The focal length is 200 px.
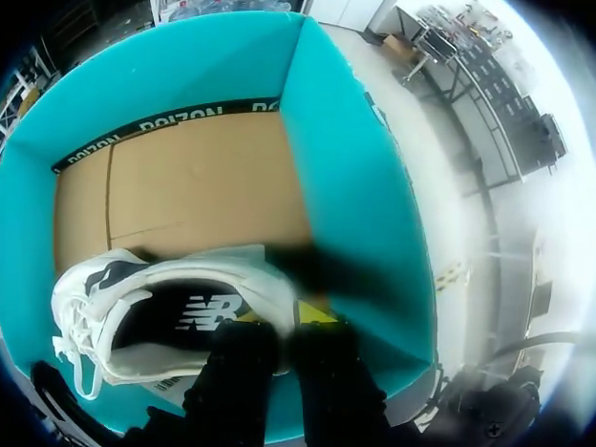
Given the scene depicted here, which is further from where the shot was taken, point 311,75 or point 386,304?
point 311,75

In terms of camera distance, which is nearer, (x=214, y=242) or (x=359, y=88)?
(x=359, y=88)

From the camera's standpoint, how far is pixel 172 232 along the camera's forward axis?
0.190 m

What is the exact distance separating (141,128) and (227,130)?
0.407 feet

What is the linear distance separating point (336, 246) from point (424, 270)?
0.096 meters

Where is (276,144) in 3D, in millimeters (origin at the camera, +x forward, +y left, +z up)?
(235, 26, 97)

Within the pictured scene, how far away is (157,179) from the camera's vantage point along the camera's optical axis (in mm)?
193

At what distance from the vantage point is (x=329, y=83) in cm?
12.3

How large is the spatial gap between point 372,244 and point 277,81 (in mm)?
204

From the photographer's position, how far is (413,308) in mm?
93

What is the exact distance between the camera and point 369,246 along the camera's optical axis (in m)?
0.130

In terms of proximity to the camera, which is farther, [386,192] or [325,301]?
[325,301]

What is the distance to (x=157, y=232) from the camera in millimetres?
185

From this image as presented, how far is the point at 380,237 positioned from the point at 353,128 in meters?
0.071

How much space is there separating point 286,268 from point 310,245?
0.122 ft

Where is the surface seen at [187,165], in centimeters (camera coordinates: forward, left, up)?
(20.5, 12.9, 6.9)

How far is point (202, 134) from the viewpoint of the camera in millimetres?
214

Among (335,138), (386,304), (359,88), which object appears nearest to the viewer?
(359,88)

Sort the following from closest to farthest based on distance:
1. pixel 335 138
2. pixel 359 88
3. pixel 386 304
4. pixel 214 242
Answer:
pixel 359 88 < pixel 386 304 < pixel 335 138 < pixel 214 242

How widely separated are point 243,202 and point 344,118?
139 millimetres

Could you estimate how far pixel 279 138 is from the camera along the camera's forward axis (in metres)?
0.237

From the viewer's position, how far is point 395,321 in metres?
0.108

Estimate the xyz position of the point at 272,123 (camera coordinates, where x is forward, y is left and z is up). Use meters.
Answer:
(0.239, 0.032, 0.130)
